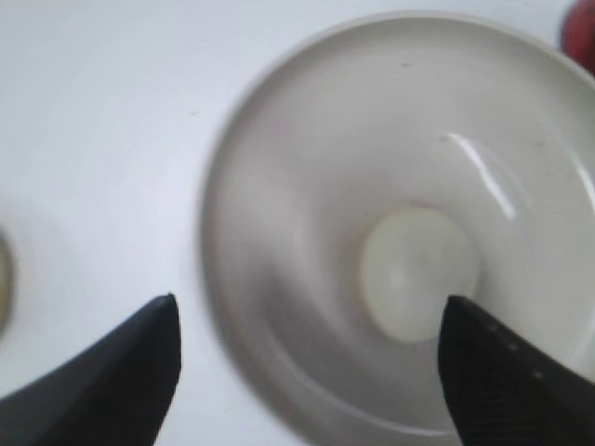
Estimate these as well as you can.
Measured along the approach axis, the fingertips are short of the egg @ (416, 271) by 0.099m.
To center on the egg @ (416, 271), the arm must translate right.
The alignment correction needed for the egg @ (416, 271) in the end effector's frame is 0.054m right and 0.035m down.
